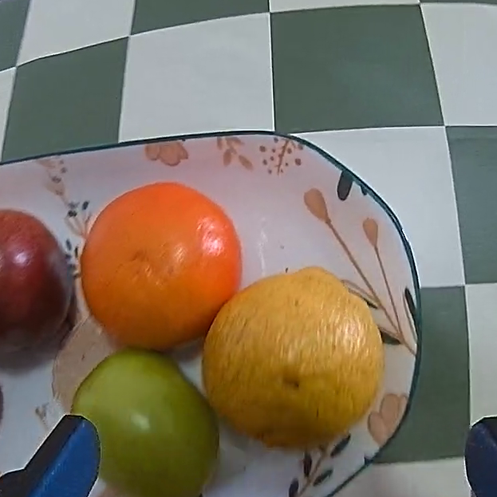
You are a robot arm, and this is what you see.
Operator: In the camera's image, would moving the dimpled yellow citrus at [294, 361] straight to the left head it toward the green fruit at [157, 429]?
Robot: Yes.
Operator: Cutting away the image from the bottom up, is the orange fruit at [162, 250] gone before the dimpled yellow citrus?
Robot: No.
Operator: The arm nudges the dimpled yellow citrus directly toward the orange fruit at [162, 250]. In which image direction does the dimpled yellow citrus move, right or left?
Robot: Left.
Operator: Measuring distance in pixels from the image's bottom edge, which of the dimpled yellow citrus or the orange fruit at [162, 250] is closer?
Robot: The dimpled yellow citrus.
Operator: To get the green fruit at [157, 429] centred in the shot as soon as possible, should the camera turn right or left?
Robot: Left.
